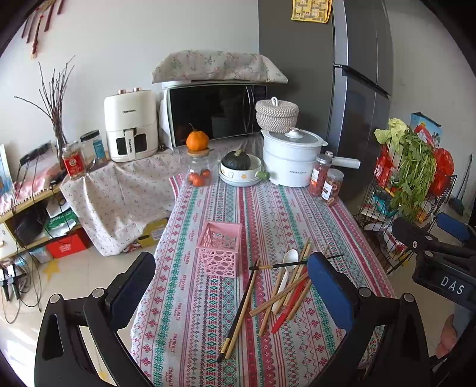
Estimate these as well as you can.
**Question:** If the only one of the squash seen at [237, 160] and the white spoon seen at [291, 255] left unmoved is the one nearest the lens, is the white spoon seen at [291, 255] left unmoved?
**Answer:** Yes

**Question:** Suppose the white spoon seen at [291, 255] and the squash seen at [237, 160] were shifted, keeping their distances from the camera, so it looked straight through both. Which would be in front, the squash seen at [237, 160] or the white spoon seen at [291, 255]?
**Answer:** The white spoon

